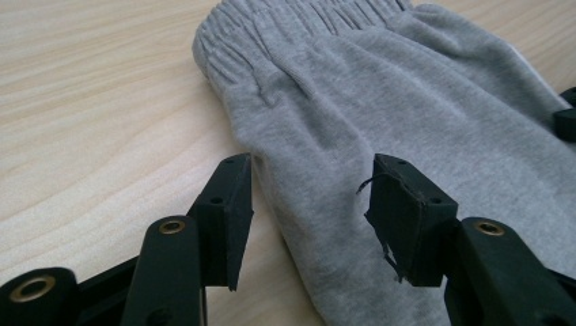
- pixel (x=272, y=163) camera range (inches): 4
- pixel (x=409, y=181) range from camera (inches): 3
- depth reading for pixel (x=319, y=72) (inches): 6
- front-most of pixel (x=78, y=86), pixel (x=326, y=147): pixel (x=326, y=147)
- line length pixel (x=319, y=72) to pixel (x=232, y=38) (inches): 2
- more distant: pixel (x=232, y=38) or pixel (x=416, y=249): pixel (x=232, y=38)
- line length pixel (x=78, y=86) to pixel (x=416, y=249) (inches): 7
- pixel (x=409, y=181) to pixel (x=272, y=163) straight line (inches): 2
